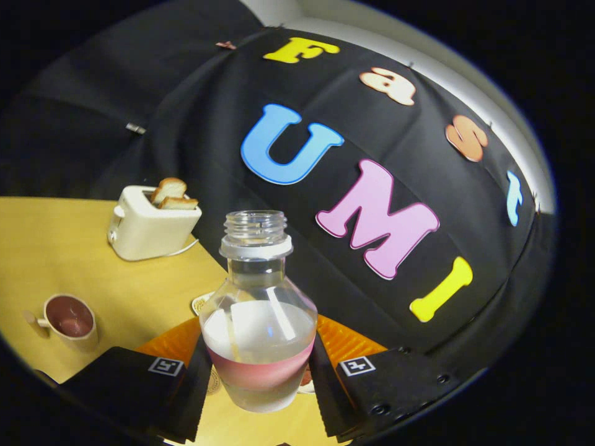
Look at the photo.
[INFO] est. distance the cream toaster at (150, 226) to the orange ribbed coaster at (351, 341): 0.424 meters.
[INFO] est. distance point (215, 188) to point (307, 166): 0.340 meters.
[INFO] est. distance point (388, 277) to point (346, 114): 0.624 meters.
